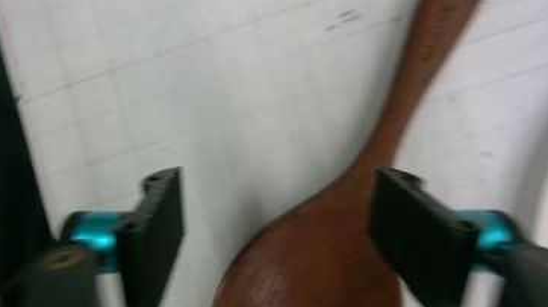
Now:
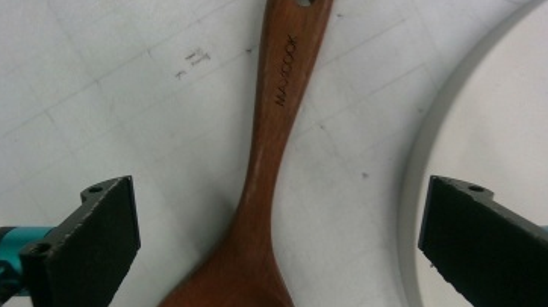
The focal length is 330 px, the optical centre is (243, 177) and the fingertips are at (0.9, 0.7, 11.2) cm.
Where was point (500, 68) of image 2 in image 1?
out of view
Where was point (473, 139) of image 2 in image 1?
out of view
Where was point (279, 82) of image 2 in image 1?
[428, 41]
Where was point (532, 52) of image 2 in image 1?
out of view
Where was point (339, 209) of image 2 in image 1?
[454, 181]
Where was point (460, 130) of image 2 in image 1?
out of view
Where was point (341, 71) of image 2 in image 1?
[483, 52]
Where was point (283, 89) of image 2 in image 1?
[431, 48]
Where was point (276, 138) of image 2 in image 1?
[413, 90]
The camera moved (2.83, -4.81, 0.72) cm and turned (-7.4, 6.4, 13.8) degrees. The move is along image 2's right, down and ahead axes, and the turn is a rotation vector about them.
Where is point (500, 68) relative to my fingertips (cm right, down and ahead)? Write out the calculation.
In image 1: out of view, so can't triangulate
Estimated depth ~ 12.1 cm
Right of the camera = (x - centre x) * depth / focal length = (500 - 243) * 12.1 / 330 = 9.4 cm
Down from the camera = (y - centre y) * depth / focal length = (68 - 177) * 12.1 / 330 = -4.0 cm
From the fingertips = (right, down, depth) - fingertips = (9.4, -4.0, 12.1) - (0.9, 0.7, 11.2) = (8.5, -4.7, 0.9) cm
Would the fingertips close on that exact spot? no
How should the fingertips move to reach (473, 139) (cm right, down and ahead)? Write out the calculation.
In image 1: out of view, so can't triangulate
Estimated depth ~ 12.3 cm
Right of the camera = (x - centre x) * depth / focal length = (473 - 243) * 12.3 / 330 = 8.6 cm
Down from the camera = (y - centre y) * depth / focal length = (139 - 177) * 12.3 / 330 = -1.4 cm
From the fingertips = (right, down, depth) - fingertips = (8.6, -1.4, 12.3) - (0.9, 0.7, 11.2) = (7.7, -2.1, 1.1) cm
Would the fingertips close on that exact spot? no
